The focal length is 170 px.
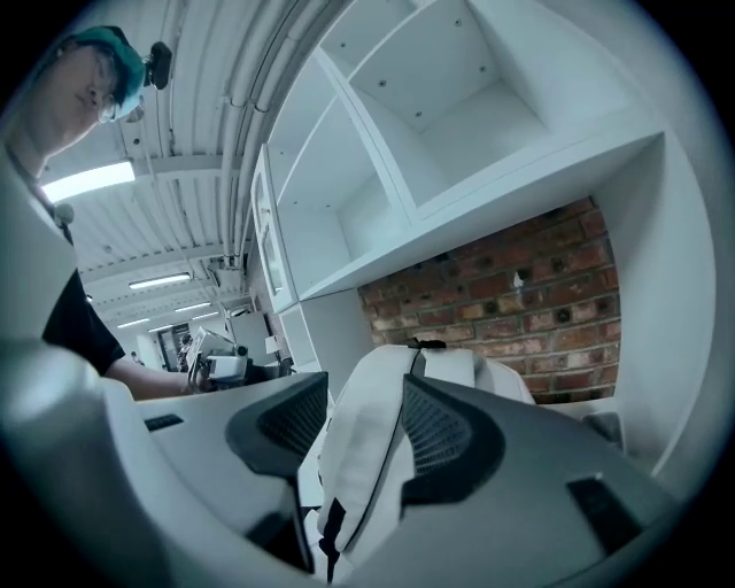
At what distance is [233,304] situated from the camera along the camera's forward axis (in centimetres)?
289.4

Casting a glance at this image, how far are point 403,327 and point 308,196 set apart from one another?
0.559 meters

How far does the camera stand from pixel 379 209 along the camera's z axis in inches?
20.13

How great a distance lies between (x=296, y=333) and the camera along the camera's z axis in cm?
71.0

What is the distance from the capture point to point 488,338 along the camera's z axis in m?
0.407

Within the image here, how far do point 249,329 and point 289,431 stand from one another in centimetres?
280.1

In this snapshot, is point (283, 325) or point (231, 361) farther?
point (283, 325)

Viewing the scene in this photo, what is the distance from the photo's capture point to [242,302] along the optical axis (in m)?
2.976

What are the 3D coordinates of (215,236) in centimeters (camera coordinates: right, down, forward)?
(-250.2, -90.0, 230.6)

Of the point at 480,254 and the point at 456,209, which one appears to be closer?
the point at 456,209

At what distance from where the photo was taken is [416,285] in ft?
1.780

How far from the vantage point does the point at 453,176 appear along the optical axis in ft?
1.086

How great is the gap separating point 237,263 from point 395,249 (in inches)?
134.95

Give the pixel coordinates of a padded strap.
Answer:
[362, 461]

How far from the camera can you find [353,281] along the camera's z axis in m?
0.435

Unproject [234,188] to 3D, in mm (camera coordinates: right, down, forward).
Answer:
(-1288, -1000, 1338)

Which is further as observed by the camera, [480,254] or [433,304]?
[433,304]

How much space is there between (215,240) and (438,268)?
3.504 metres

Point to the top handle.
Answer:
[424, 343]
